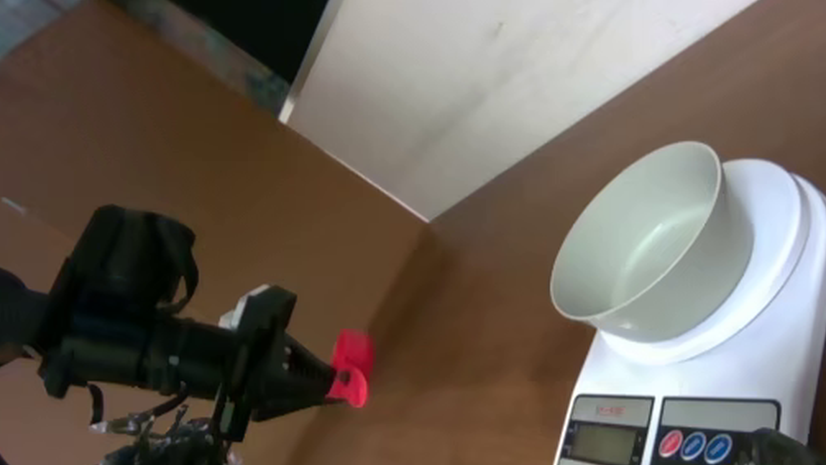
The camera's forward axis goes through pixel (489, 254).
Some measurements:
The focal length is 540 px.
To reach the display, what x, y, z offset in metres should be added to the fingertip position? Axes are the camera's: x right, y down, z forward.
(0.065, 0.076, 0.215)
